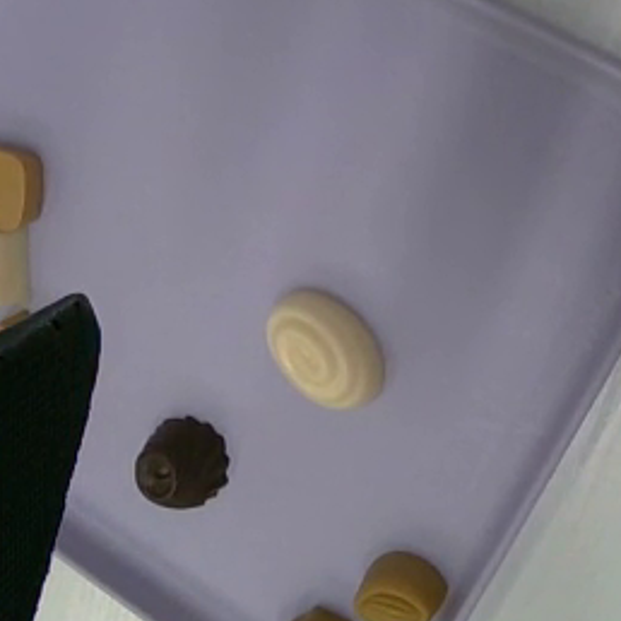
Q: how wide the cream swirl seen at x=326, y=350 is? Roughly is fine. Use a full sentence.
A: Width-wise, the cream swirl seen at x=326, y=350 comes in at 1in.
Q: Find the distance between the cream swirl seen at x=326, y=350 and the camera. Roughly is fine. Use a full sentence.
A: Relative to the camera, the cream swirl seen at x=326, y=350 sits at a depth of 10in.
